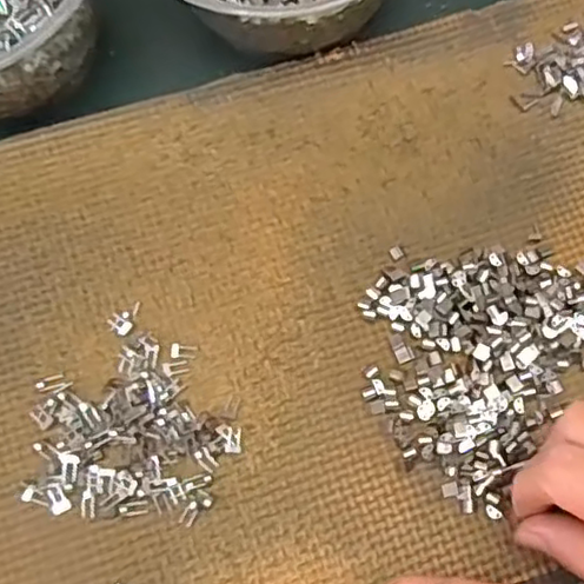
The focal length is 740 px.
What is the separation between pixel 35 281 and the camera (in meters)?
0.34

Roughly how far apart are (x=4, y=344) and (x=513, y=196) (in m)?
0.23

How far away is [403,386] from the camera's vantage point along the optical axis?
29.7 centimetres

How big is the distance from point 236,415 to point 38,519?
8.4 centimetres

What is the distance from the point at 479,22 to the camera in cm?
35.9

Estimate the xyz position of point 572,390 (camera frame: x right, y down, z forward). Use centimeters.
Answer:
(11.7, 4.1, 29.1)

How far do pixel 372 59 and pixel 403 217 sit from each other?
0.275ft

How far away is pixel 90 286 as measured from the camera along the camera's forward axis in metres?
0.33

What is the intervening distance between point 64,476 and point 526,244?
0.21m

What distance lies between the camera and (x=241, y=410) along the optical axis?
12.01 inches

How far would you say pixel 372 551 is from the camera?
0.910 ft

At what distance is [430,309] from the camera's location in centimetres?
30.5

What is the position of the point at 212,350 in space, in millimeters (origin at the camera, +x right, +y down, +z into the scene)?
(-31, 25, 316)

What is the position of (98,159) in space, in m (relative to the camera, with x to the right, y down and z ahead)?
(-0.084, -0.058, 0.353)

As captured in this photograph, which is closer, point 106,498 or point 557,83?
point 106,498

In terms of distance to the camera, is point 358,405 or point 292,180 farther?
point 292,180

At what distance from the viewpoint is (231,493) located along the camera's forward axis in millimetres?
293

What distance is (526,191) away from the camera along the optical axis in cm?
32.6

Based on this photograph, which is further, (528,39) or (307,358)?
(528,39)

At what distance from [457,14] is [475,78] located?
36 millimetres

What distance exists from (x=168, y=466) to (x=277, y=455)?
0.138 feet
